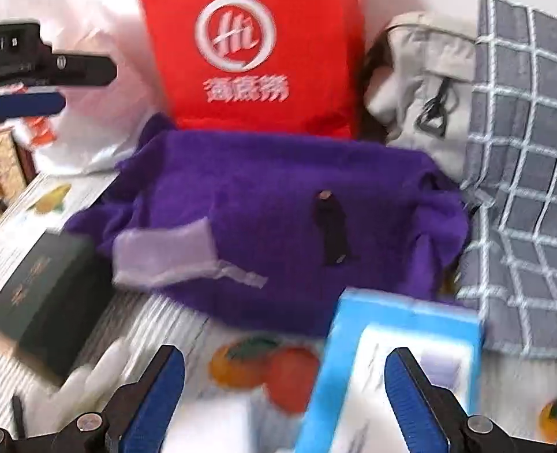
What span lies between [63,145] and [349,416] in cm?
44.9

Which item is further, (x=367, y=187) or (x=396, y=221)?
(x=367, y=187)

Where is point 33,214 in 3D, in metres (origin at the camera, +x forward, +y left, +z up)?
(0.418, 0.347, 0.025)

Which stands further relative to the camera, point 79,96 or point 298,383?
point 79,96

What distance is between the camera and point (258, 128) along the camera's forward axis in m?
0.40

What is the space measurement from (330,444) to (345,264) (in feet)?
0.54

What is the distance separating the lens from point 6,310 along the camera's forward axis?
221mm

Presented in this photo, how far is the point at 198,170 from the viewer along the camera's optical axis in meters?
0.42

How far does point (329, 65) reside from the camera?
1.069 feet

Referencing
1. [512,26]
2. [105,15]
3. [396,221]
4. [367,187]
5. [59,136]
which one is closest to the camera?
[512,26]

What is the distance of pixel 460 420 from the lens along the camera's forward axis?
68 millimetres

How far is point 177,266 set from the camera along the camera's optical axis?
260 mm

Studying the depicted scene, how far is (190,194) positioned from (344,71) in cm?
21.0

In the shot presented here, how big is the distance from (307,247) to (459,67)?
0.23 metres

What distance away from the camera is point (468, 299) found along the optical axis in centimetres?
23.0

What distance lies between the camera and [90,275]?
0.871 ft

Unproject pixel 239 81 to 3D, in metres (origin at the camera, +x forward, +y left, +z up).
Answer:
(0.366, 0.043, 0.159)
